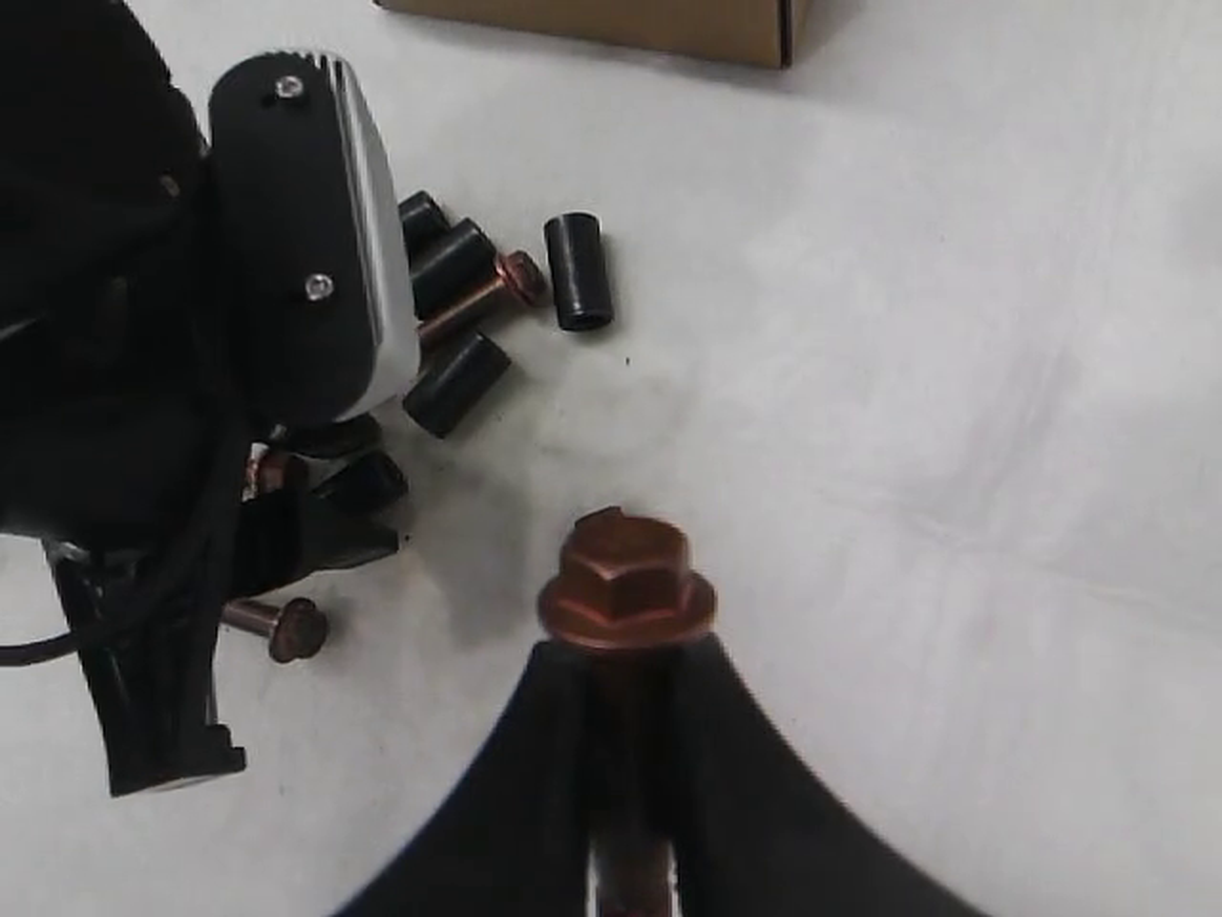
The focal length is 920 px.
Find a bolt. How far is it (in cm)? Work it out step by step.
Location: (294, 629)
Opposite edges: (275, 609), (277, 662)
Apparent span = sqrt((277 - 275)^2 + (662 - 609)^2) = 53 px
Actual span: about 1.6 cm
Distance = focal length * actual span / apparent span = 920 * 1.6 / 53 = 27.8 cm
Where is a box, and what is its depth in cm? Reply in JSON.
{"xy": [722, 29], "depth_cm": 27.8}
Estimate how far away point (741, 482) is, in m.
0.275
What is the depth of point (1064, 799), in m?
0.247
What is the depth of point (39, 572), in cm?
31.8
